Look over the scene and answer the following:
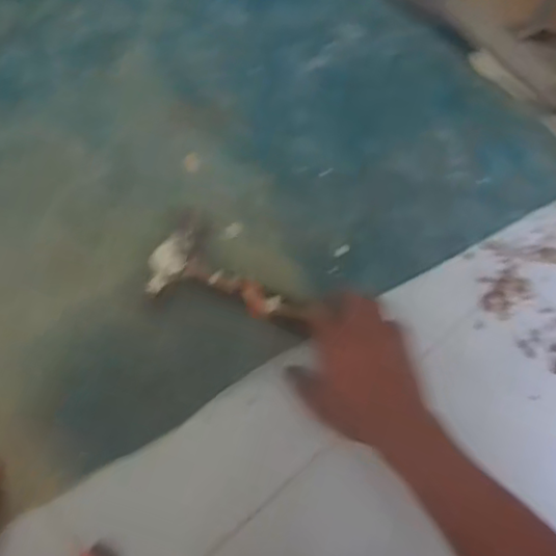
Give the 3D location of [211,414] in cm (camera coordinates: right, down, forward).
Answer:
(-6.4, 12.8, 68.1)

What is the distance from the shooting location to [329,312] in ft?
2.149

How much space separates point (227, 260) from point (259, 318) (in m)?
0.067

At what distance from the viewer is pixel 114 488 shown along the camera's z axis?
0.673m

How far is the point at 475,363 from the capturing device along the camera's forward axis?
28.17 inches

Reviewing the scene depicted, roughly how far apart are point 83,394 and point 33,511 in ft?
0.368

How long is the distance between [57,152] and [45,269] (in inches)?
5.18

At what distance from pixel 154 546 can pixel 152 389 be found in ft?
0.458

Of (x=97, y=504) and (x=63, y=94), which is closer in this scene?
(x=97, y=504)

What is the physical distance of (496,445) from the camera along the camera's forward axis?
2.311 feet

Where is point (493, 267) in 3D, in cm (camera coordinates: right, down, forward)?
(22.3, -1.3, 72.4)

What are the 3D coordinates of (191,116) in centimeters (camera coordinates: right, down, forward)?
(-9.6, -18.0, 74.9)

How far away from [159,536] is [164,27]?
1.742ft

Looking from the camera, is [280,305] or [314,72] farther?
[314,72]

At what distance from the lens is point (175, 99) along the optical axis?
75.0 cm

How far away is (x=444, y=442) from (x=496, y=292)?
21.0 cm

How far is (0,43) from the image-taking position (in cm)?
76.5

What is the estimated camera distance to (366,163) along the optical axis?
746mm

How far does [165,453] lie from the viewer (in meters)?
0.679

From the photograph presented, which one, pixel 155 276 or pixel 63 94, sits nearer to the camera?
pixel 155 276

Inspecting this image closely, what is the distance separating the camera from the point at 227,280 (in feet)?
2.286
